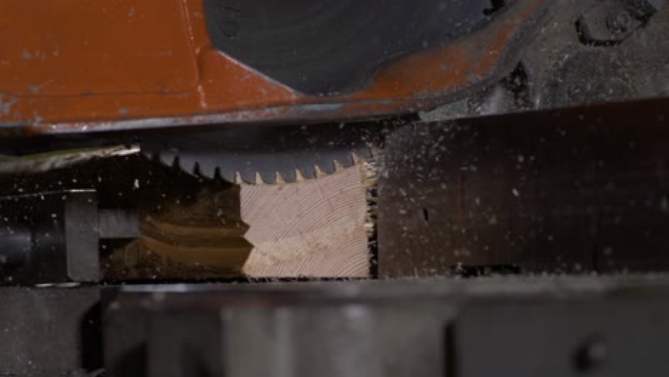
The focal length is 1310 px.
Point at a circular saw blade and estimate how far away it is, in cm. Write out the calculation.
Location: (265, 150)
Edge pixels: (145, 153), (379, 139)
Span in pixels = √((379 − 145)² + (153 − 139)²) = 234 px
Actual span ≈ 17.4 cm
Depth = focal length × actual span ÷ span in pixels = 1310 × 17.4 ÷ 234 = 97.4 cm
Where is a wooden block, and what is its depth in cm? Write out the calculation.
Location: (308, 227)
Edge pixels: (245, 236), (365, 220)
Span in pixels = √((365 − 245)² + (236 − 220)²) = 121 px
Actual span ≈ 9.3 cm
Depth = focal length × actual span ÷ span in pixels = 1310 × 9.3 ÷ 121 = 100.7 cm
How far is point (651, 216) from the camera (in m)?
0.807
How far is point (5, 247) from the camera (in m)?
1.010
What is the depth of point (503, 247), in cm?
86.3
